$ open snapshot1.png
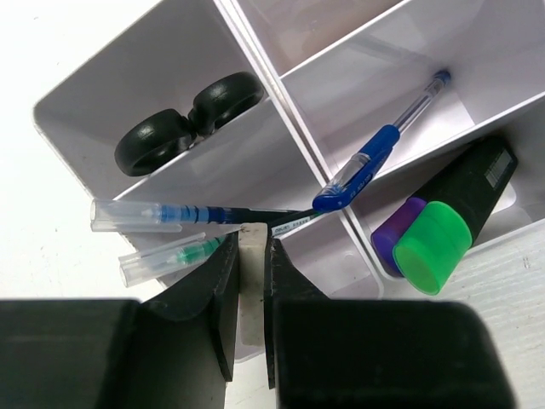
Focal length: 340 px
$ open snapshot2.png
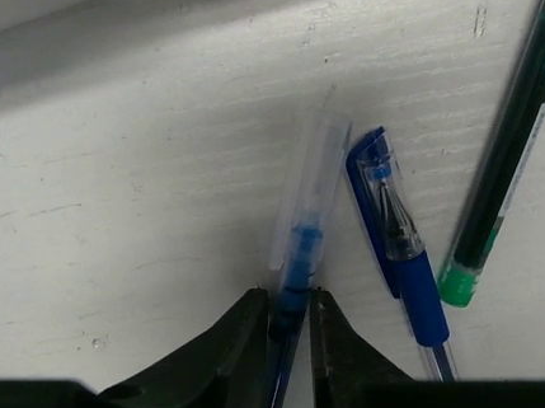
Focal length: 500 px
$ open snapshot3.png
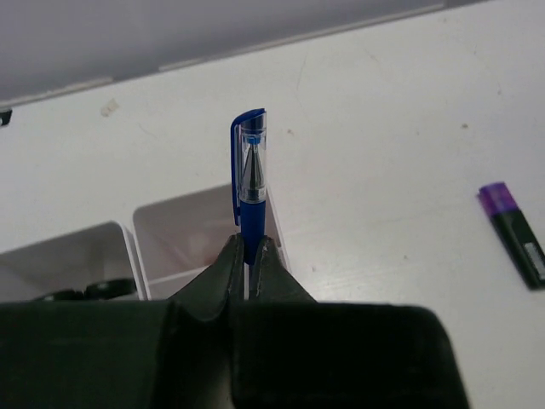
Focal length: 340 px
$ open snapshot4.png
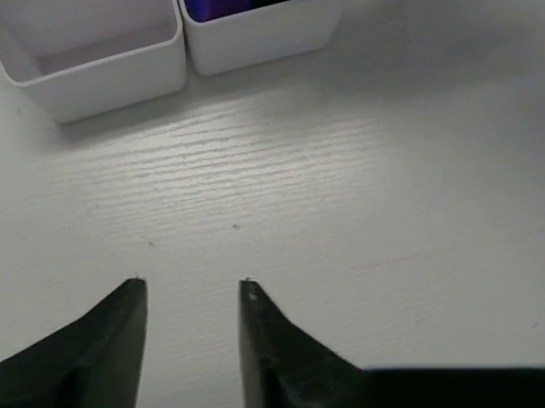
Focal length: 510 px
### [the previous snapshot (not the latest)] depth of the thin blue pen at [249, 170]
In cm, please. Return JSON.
{"result_cm": 12.3}

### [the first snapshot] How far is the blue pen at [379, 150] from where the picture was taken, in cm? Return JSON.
{"result_cm": 14.7}

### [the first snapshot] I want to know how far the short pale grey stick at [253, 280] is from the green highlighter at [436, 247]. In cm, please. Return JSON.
{"result_cm": 7.4}

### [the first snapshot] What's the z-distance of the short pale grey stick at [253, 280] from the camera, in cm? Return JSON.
{"result_cm": 13.0}

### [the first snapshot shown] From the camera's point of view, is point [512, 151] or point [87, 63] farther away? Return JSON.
{"result": "point [512, 151]"}

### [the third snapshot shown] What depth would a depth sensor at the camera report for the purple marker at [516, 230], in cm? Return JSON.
{"result_cm": 31.1}

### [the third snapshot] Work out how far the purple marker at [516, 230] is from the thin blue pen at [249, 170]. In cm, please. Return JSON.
{"result_cm": 30.8}

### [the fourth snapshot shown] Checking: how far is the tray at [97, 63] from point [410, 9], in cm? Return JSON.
{"result_cm": 20.9}

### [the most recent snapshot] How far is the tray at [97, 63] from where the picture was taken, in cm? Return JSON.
{"result_cm": 25.1}

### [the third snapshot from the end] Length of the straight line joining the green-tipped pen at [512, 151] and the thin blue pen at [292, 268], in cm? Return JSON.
{"result_cm": 6.7}

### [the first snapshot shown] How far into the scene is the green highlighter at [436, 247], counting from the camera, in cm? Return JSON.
{"result_cm": 13.2}

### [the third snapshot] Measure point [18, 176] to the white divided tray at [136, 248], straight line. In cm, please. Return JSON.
{"result_cm": 32.6}

